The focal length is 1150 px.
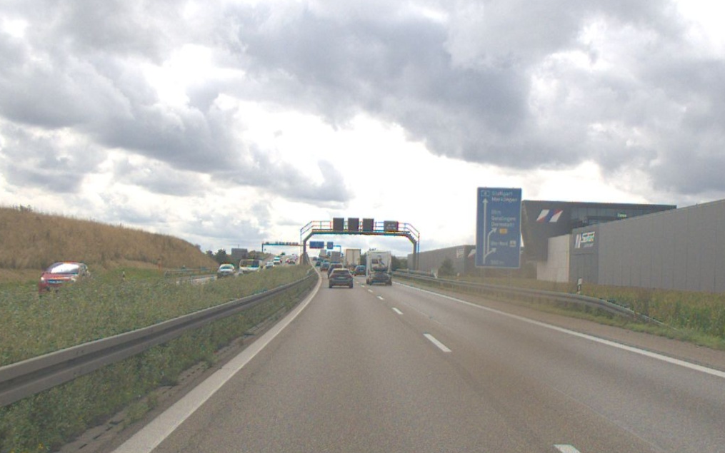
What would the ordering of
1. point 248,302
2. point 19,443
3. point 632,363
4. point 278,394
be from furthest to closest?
point 248,302, point 632,363, point 278,394, point 19,443

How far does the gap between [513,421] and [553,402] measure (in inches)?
76.0

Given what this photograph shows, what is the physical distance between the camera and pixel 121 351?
43.6 ft

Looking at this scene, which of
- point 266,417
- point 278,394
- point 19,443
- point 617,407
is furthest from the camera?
point 278,394

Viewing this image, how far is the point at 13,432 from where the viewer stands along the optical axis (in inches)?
337

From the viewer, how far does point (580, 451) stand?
9791mm

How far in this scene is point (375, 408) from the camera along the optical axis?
12840mm

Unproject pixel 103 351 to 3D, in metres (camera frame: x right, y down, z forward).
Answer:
(-2.72, 1.25, 12.10)

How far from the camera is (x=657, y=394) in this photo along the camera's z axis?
47.3 feet

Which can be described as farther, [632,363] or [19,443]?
[632,363]

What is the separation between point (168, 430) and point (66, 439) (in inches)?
48.6

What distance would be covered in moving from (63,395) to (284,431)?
2070mm

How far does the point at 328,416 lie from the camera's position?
12109mm

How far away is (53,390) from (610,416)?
578 centimetres

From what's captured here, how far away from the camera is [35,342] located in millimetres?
9683

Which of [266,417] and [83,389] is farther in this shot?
[266,417]

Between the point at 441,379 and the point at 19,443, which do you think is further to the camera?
the point at 441,379

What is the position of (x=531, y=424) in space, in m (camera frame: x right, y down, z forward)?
(1.70, 1.90, 11.52)

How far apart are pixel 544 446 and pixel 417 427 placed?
5.24ft

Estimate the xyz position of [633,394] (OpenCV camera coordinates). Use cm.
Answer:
(345, 204, 1459)

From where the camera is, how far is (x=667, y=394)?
14.5 m

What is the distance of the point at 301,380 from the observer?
16.1 meters

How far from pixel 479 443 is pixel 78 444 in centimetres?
360
